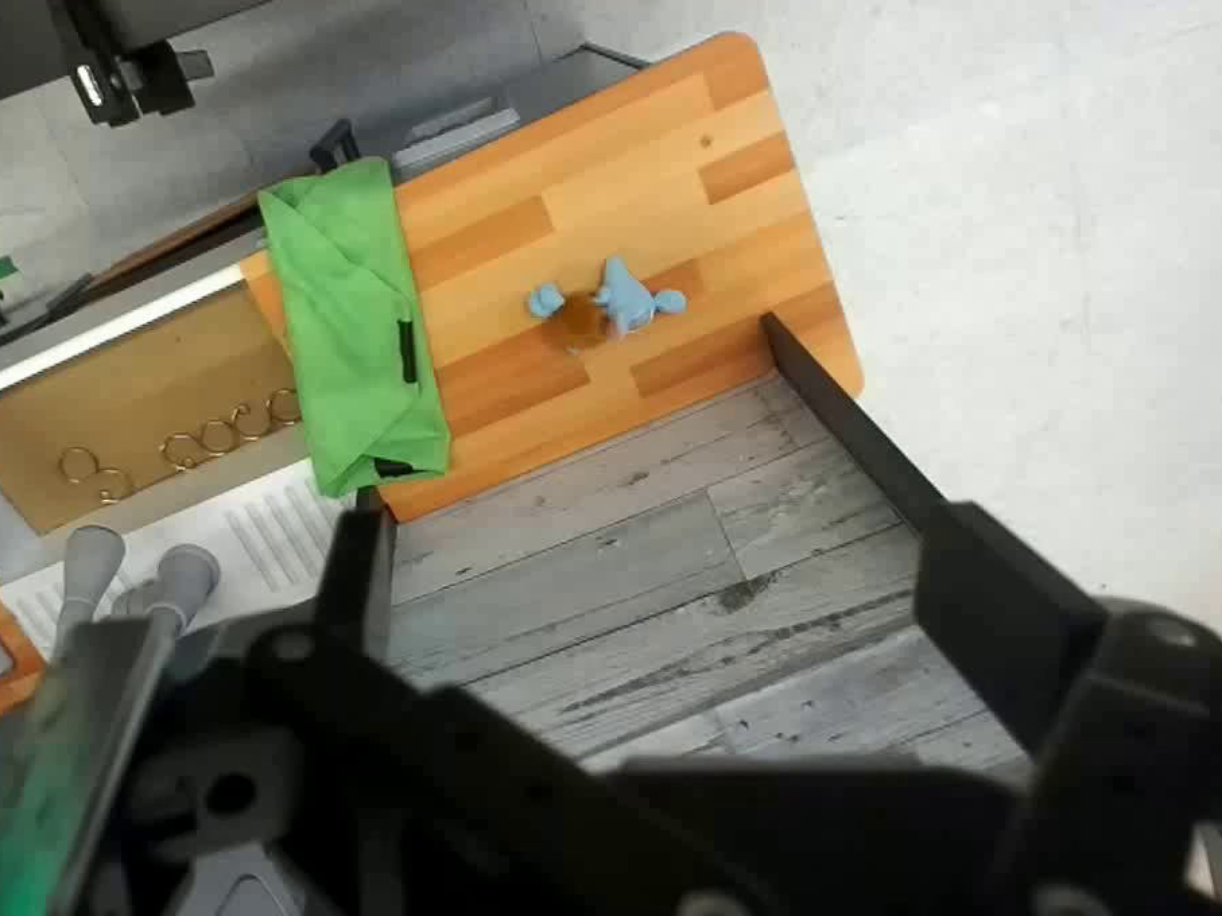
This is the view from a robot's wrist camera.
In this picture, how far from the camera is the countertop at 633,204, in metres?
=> around 0.705m
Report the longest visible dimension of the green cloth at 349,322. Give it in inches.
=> around 9.3in
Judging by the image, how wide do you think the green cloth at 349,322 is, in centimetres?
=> around 10.2cm
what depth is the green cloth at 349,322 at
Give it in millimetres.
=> around 723mm
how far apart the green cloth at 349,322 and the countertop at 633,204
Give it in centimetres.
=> around 22.2cm
